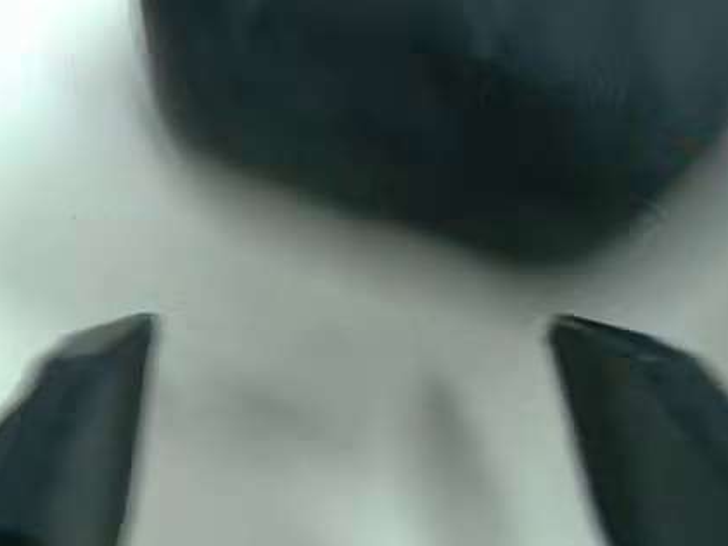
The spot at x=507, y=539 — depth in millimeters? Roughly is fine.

120mm

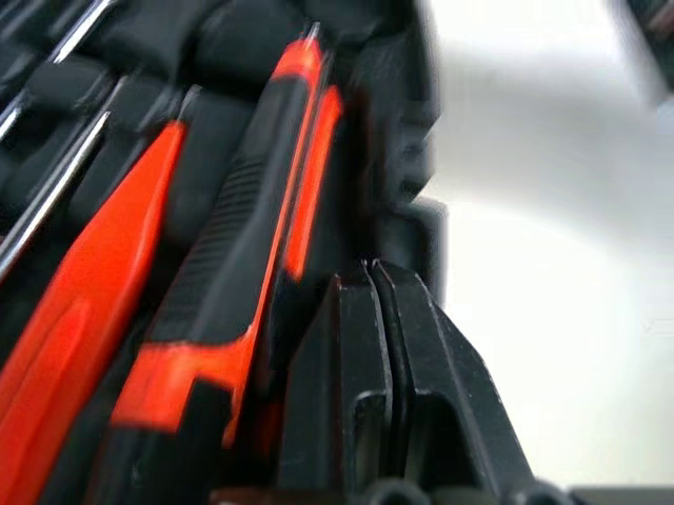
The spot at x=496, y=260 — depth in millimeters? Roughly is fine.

137mm

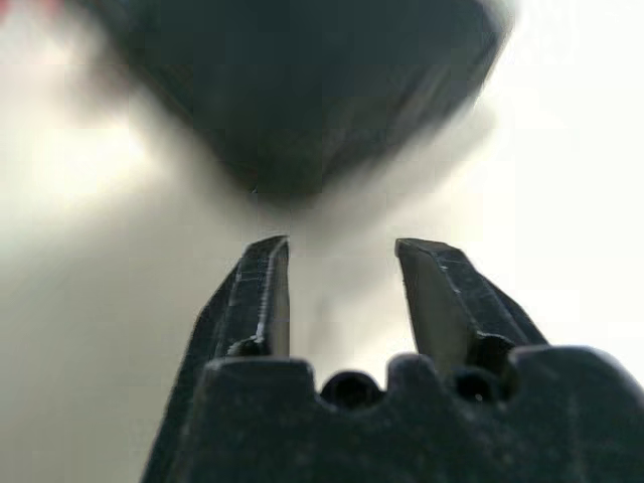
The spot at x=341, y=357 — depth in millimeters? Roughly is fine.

119mm

